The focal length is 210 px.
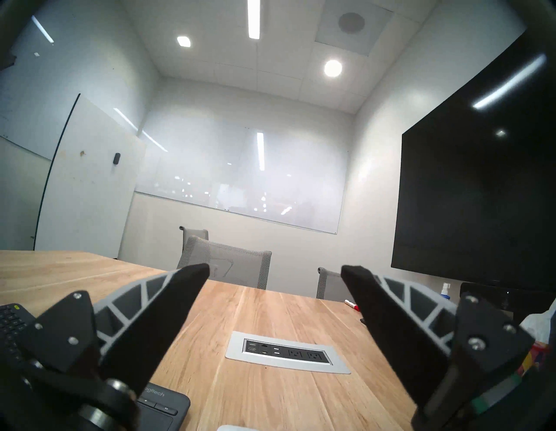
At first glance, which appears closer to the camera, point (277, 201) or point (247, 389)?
point (247, 389)

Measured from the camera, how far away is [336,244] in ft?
9.09

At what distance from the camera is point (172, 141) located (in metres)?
2.88

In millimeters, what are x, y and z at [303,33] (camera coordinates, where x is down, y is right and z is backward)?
(-1817, 293, -1929)

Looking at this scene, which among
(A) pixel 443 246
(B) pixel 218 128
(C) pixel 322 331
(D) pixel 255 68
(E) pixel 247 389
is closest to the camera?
(E) pixel 247 389

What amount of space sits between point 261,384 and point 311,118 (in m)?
3.25

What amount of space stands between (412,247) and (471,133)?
66.5 centimetres

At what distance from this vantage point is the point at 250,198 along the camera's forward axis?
2834 millimetres

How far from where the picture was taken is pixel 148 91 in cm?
277.1

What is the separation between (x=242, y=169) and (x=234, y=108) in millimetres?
955

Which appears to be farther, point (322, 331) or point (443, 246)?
point (443, 246)

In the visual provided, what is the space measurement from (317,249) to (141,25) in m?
3.58

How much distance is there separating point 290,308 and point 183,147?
2.80 metres

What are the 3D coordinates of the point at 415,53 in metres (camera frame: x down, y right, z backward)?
(-1.404, 1.256, -1.564)

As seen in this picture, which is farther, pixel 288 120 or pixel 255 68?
pixel 288 120

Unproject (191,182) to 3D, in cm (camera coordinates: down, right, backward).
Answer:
(-38.8, -113.8, -281.5)

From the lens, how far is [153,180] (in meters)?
2.79

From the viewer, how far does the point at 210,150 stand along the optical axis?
289.4cm

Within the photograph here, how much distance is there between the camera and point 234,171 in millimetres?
2872

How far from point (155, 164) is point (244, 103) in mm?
1543

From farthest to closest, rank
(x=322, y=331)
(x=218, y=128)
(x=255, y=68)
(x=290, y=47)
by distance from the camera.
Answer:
(x=218, y=128)
(x=255, y=68)
(x=290, y=47)
(x=322, y=331)

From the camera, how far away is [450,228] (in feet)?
2.91

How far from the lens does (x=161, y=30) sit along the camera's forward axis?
2.08 metres
